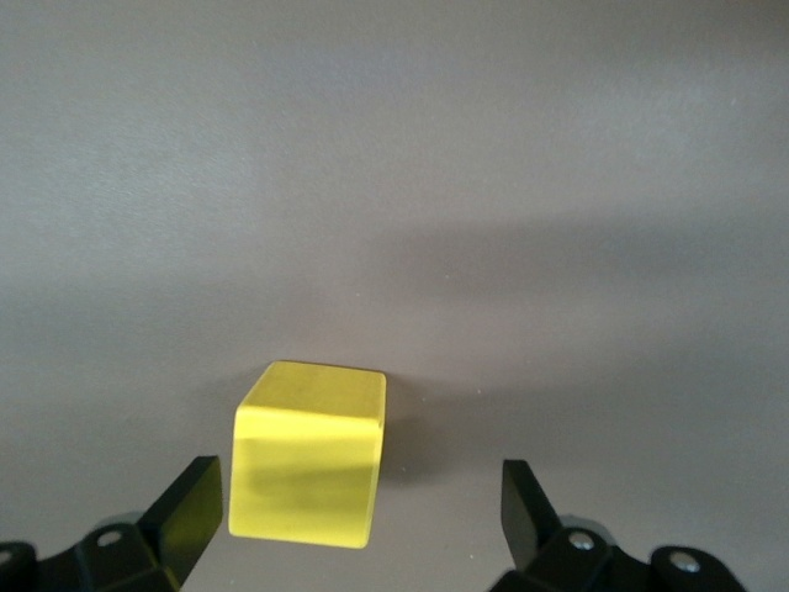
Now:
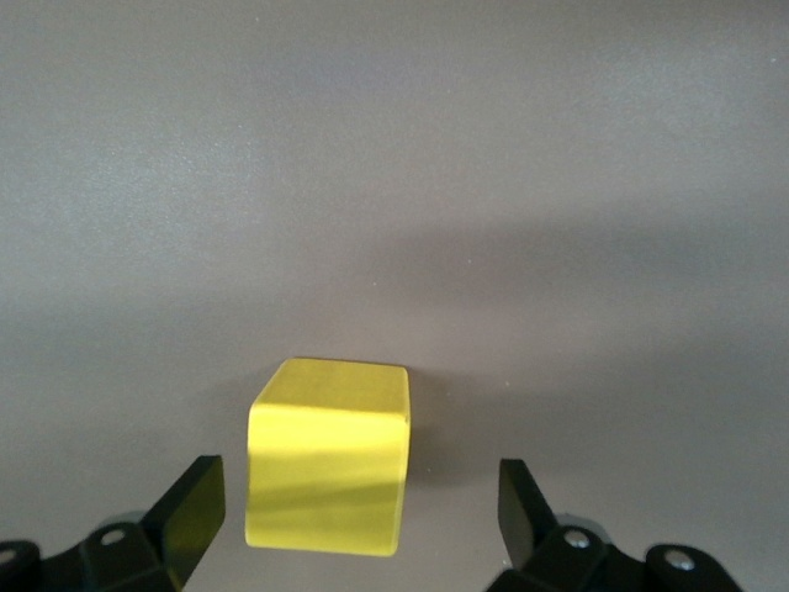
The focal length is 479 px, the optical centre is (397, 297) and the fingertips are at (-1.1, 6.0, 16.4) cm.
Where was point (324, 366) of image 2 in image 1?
[308, 370]
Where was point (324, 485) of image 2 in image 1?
[303, 482]
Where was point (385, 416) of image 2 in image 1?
[360, 420]
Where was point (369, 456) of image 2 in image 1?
[345, 457]
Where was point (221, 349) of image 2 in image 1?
[211, 350]
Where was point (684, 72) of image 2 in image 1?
[676, 91]
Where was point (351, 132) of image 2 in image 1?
[345, 137]
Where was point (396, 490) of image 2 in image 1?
[368, 488]
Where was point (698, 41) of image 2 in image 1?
[689, 63]
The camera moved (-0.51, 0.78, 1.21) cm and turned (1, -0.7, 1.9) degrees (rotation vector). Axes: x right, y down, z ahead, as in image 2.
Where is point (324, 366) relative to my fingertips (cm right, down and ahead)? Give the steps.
Same point in image 1: (308, 370)
Lens distortion: small
With the camera's turn undone = (308, 370) rotated by (-1, 0.7, -1.9) degrees = (316, 381)
Parallax in y = 381 - 366 = 15 px
Pixels from centre = 381 - 297 = 84 px
Depth = (focal length * move down - pixels from centre * move ahead) / parallax = (479 * 0.78 - 84 * 1.21) / 15 = (373.62 - 101.64) / 15 = 271.98 / 15 = 18.1 cm
Right of the camera = (x - centre x) * depth / focal length = (324 - 397) * 18.1 / 479 = -2.8 cm
Down from the camera = (y - centre y) * depth / focal length = (366 - 297) * 18.1 / 479 = 2.6 cm
From the fingertips = (right, down, depth) - fingertips = (-2.8, 2.6, 18.1) - (-1.1, 6.0, 16.4) = (-1.7, -3.4, 1.7) cm
Is that point where the fingertips would close? no
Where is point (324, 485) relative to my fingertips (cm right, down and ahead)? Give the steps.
Same point in image 1: (303, 482)
Lens distortion: small
With the camera's turn undone = (303, 482) rotated by (-1, 0.7, -1.9) degrees = (315, 494)
Parallax in x = 315 - 324 = -9 px, too small to triangulate
Depth by eye ≈ 14.7 cm
Right of the camera = (x - centre x) * depth / focal length = (324 - 397) * 14.7 / 479 = -2.2 cm
Down from the camera = (y - centre y) * depth / focal length = (485 - 297) * 14.7 / 479 = 5.8 cm
From the fingertips = (right, down, depth) - fingertips = (-2.2, 5.8, 14.7) - (-1.1, 6.0, 16.4) = (-1.1, -0.2, -1.7) cm
Is that point where the fingertips would close? yes
